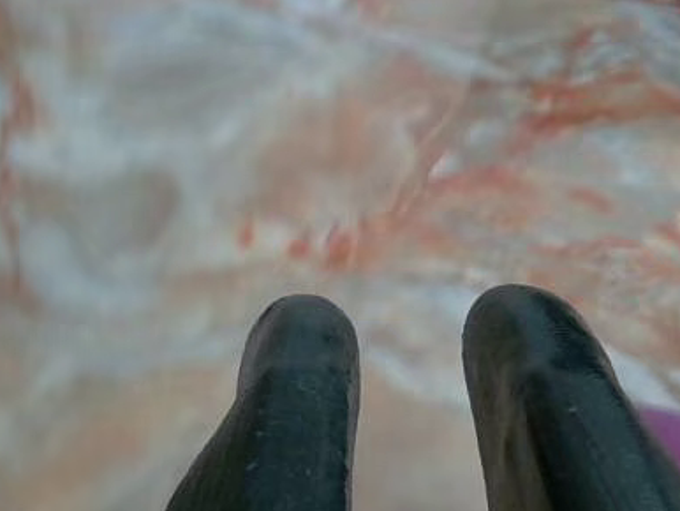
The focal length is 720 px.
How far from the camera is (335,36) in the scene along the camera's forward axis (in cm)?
49.5

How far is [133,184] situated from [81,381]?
116 millimetres

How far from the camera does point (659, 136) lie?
0.466 m

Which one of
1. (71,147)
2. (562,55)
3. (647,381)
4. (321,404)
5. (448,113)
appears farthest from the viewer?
(562,55)

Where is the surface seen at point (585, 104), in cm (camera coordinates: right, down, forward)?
(16.5, -10.1, 48.2)

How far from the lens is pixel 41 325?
0.252 m

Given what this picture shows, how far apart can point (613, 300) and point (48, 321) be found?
0.235 m

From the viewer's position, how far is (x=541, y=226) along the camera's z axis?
1.165 ft

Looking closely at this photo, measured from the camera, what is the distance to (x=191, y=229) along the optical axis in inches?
12.05

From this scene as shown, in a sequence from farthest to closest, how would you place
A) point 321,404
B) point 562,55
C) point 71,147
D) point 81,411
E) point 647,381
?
point 562,55 → point 71,147 → point 647,381 → point 81,411 → point 321,404

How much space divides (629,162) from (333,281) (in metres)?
0.232

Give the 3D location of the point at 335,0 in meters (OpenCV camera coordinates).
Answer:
(-0.003, -0.191, 0.549)

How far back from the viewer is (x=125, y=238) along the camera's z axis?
295mm

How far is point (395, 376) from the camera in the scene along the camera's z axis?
0.259 m

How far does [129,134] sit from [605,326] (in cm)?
24.0

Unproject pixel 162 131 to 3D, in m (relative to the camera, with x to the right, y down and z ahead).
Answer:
(-0.089, -0.061, 0.364)

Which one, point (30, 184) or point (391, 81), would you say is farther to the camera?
point (391, 81)

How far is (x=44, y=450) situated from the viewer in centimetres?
21.4

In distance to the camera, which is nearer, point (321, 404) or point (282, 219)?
point (321, 404)

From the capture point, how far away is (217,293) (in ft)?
0.913

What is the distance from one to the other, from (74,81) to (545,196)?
258mm

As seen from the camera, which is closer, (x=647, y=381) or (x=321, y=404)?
(x=321, y=404)

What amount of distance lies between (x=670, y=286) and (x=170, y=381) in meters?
0.236
